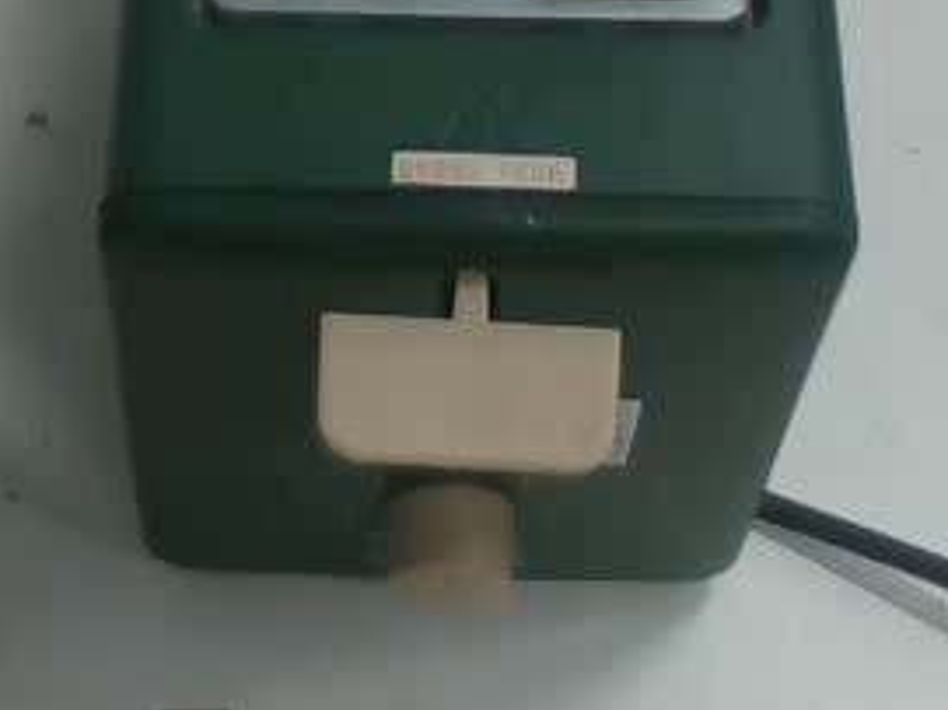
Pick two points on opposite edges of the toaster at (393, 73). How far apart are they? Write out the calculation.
Physical size ≈ 12.3 cm
Endpoints: (120, 73), (841, 73)
Size in pixels = 841 - 120 = 721 px
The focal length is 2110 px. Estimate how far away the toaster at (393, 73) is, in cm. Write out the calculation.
Depth = focal length * physical size / size in pixels = 2110 * 12.3 / 721 = 36.0 cm
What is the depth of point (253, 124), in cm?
35.6
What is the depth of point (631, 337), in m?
0.375
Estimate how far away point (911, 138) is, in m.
0.545
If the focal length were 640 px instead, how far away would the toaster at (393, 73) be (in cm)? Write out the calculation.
Depth = focal length * physical size / size in pixels = 640 * 12.3 / 721 = 10.9 cm
